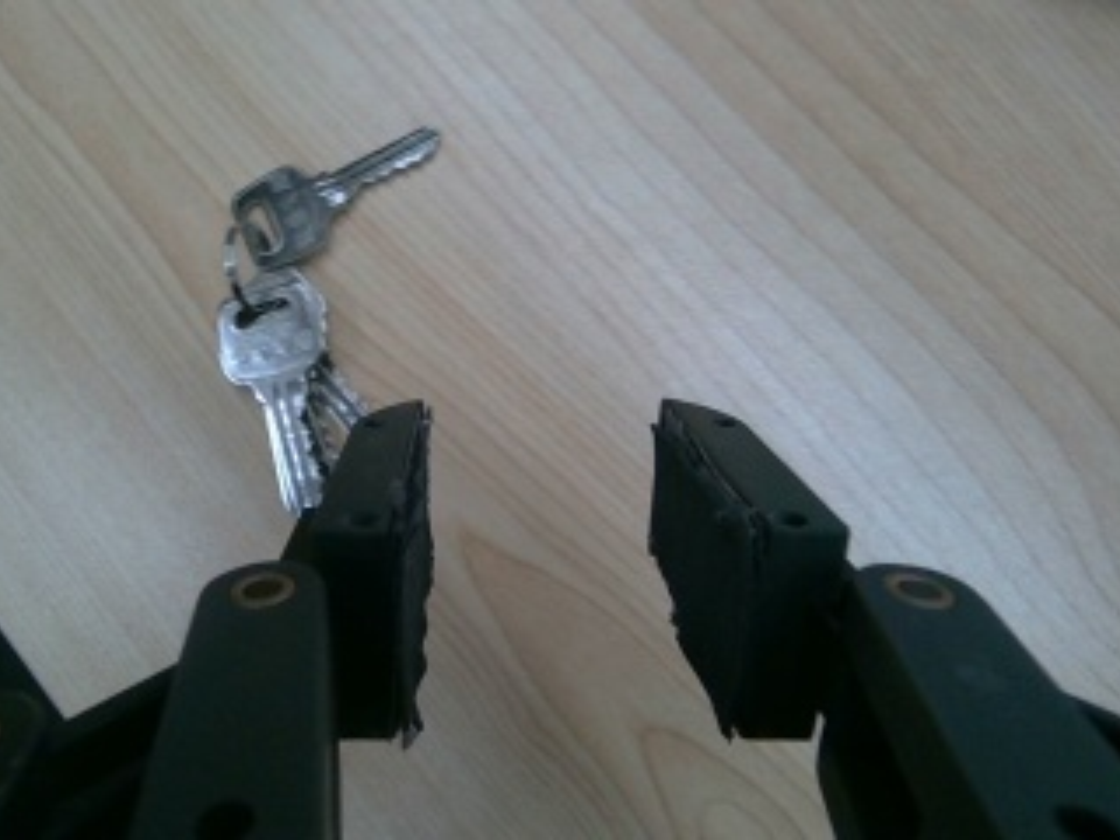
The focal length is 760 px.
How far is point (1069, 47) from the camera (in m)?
0.164
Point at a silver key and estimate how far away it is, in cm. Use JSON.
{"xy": [295, 201], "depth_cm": 17.9}
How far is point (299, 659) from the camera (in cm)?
6.1
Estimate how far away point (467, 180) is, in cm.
17.7
